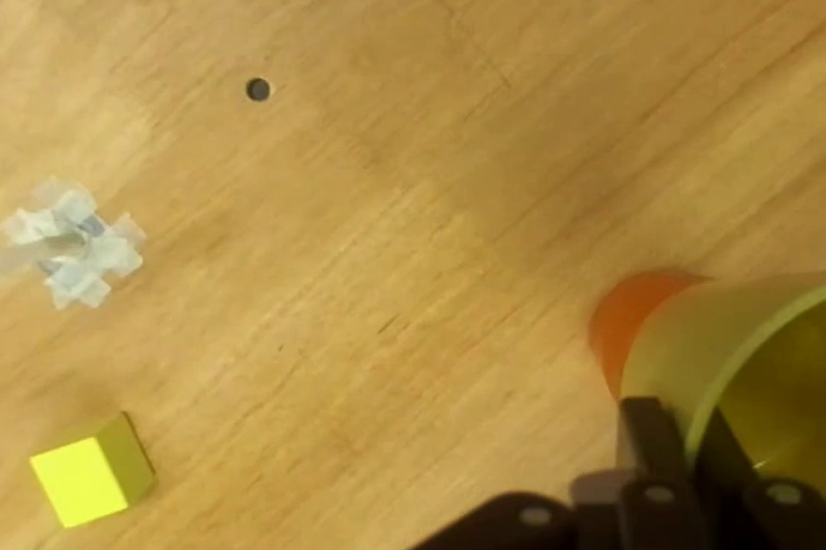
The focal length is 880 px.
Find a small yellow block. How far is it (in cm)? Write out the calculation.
Pixel: (95, 472)
Endpoints: (79, 440), (113, 511)
Size in pixels = sqrt((113 - 79)^2 + (511 - 440)^2) = 79 px
True size ≈ 3.3 cm
Depth = focal length * true size / size in pixels = 880 * 3.3 / 79 = 36.8 cm
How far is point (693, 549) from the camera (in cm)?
11.1
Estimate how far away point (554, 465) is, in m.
0.422
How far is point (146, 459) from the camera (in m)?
0.390
